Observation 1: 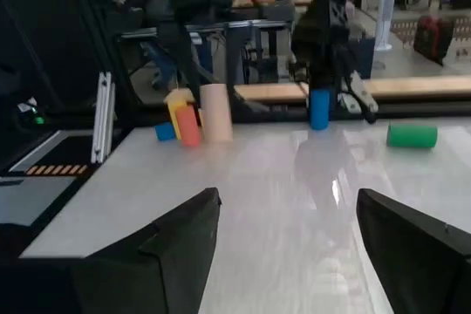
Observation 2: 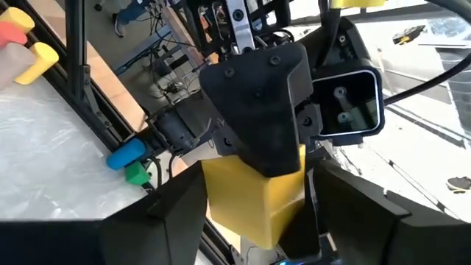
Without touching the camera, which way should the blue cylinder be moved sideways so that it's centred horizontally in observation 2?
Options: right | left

right

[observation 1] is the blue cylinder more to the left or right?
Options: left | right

right

